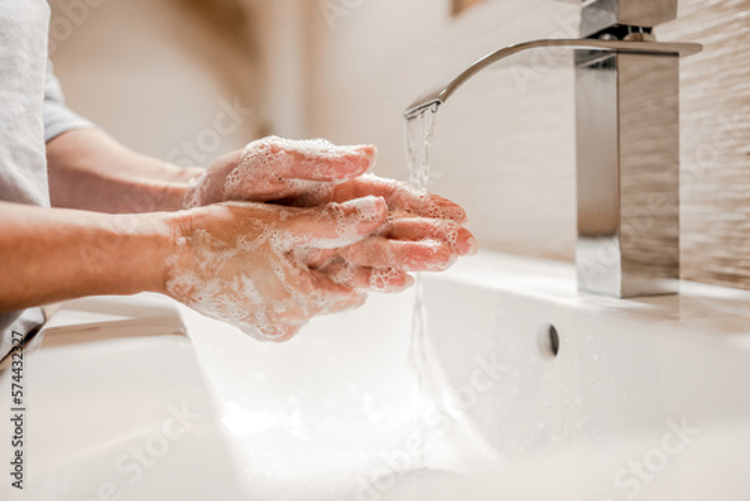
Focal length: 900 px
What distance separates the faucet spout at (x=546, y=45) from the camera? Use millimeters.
510
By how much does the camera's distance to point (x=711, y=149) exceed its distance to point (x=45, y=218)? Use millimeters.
141
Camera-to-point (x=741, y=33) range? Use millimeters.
545
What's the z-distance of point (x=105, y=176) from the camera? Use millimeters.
706
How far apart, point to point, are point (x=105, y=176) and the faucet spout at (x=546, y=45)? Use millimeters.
370
